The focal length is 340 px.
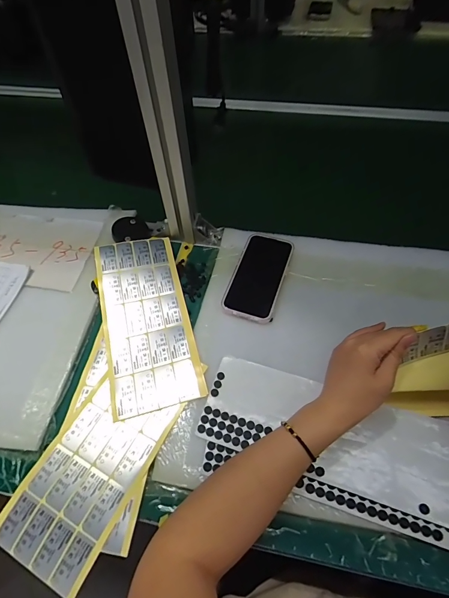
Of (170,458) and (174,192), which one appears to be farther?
(174,192)

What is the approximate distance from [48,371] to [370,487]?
1.446 feet

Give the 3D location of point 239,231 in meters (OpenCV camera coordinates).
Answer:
(0.025, -0.112, 0.571)

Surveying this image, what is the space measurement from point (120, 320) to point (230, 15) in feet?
3.58

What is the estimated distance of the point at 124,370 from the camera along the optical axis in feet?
1.50

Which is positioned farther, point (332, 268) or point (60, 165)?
point (60, 165)

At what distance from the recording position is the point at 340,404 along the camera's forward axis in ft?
1.18

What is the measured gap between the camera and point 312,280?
512 millimetres

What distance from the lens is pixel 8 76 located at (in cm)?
109.0

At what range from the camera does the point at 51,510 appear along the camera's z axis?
0.38m

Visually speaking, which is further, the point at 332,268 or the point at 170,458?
the point at 332,268

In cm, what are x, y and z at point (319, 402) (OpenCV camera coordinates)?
(10.4, 11.3, 37.4)

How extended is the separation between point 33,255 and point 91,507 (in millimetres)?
395

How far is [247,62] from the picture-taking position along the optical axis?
1.14 m

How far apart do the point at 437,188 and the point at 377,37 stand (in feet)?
3.02

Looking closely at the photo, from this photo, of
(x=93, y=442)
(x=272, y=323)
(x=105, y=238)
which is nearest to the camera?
(x=93, y=442)

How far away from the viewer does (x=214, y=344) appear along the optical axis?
0.47m

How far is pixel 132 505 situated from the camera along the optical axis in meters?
0.38

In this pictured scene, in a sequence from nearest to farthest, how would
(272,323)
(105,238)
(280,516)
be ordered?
(280,516)
(272,323)
(105,238)

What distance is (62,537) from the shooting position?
0.37 metres

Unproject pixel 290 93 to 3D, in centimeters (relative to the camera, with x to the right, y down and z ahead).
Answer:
(24.1, -75.6, 125.9)

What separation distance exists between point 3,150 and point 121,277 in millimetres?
429

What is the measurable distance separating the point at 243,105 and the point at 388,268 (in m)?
0.60
